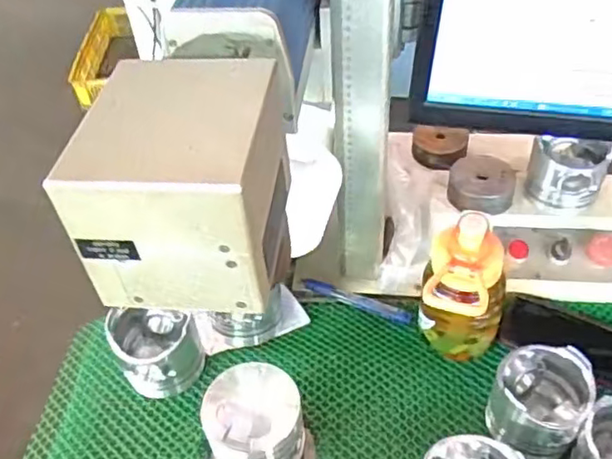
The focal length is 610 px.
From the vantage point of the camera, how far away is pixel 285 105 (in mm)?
453

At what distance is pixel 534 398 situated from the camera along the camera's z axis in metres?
0.64

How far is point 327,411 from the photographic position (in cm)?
64.6

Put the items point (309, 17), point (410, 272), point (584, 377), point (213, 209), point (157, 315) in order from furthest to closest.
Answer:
point (410, 272) > point (157, 315) > point (584, 377) > point (309, 17) > point (213, 209)

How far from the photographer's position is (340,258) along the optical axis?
0.77 m

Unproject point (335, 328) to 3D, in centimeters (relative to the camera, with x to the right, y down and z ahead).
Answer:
(3.5, 11.9, 72.9)

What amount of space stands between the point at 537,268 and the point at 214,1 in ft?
1.70

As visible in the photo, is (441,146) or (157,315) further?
(441,146)

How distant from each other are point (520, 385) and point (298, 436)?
0.23m

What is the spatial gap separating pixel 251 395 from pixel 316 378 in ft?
0.47

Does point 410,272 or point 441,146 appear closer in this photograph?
point 410,272

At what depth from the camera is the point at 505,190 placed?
0.77 metres

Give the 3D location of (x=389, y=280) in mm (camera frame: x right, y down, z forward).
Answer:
(107, 66, 779)

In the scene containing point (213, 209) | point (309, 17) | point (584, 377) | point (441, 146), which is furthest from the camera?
point (441, 146)

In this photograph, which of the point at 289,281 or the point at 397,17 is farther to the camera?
the point at 289,281

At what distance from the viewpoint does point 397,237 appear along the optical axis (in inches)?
30.22

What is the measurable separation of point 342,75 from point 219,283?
0.33 m

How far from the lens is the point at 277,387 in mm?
551

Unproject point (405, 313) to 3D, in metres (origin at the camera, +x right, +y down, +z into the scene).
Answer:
(0.121, 0.102, 0.738)

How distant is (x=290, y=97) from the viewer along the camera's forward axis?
1.487 feet

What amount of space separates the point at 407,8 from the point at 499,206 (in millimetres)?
313

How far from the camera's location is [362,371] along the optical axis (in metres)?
0.68

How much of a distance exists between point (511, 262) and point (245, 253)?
21.18 inches
